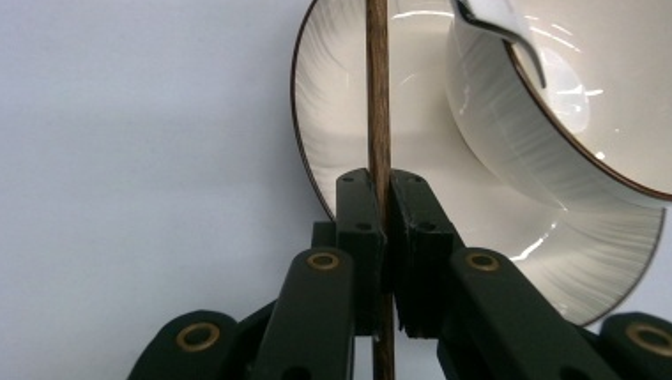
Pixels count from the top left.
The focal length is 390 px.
Query: When you look at this picture and think about how far things are from the camera, which would you say is nearer, the white plate located at (x=354, y=135) or the spot at pixel (x=144, y=333)? Format: JSON
Result: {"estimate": "spot at pixel (x=144, y=333)"}
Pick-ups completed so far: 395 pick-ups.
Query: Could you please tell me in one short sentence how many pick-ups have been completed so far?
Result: So far, 395 pick-ups have been completed.
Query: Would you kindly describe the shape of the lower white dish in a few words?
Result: Round, with curved sides
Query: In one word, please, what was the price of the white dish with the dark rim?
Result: Unknown
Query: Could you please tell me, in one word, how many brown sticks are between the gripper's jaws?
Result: One
Query: The bowl located at (x=582, y=91) — depth, in cm? Format: JSON
Result: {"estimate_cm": 18.1}
Query: Need the farther of the spot at pixel (x=335, y=308) and the spot at pixel (x=432, y=96) from the camera. Format: JSON
Result: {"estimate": "spot at pixel (x=432, y=96)"}
